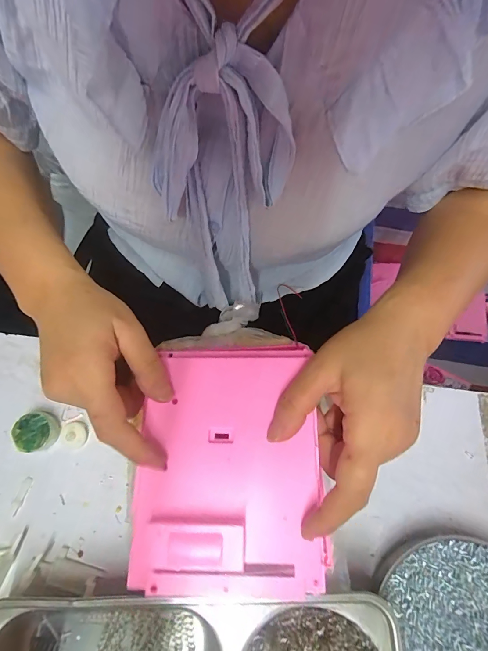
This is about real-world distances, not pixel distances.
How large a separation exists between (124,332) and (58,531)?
185 millimetres

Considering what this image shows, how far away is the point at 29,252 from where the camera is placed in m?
0.244

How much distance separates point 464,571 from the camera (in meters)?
0.246

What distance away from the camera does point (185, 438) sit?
8.98 inches

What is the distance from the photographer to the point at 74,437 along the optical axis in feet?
0.940

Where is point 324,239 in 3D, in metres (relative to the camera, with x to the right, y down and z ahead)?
(0.065, -0.069, 0.269)

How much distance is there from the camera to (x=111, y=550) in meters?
0.262

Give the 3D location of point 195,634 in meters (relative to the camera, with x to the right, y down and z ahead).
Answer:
(-0.036, 0.230, 0.239)

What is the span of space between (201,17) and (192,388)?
20.9 centimetres

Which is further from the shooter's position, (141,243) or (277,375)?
(141,243)

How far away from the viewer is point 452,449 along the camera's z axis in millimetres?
306

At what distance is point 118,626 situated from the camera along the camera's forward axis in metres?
0.240

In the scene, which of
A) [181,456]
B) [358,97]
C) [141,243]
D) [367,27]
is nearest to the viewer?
[367,27]

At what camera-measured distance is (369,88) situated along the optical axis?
17.9cm

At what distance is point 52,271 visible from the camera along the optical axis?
0.238 meters

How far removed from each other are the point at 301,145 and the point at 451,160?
0.371 feet

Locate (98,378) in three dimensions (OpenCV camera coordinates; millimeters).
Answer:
(-91, 33, 202)

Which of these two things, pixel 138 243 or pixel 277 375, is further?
pixel 138 243

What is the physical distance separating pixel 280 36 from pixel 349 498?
0.799 ft

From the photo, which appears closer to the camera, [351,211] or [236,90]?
[236,90]

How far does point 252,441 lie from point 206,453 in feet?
0.107

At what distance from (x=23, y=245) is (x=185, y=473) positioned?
8.12 inches

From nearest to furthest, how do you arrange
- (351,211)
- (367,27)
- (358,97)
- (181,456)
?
(367,27), (358,97), (181,456), (351,211)
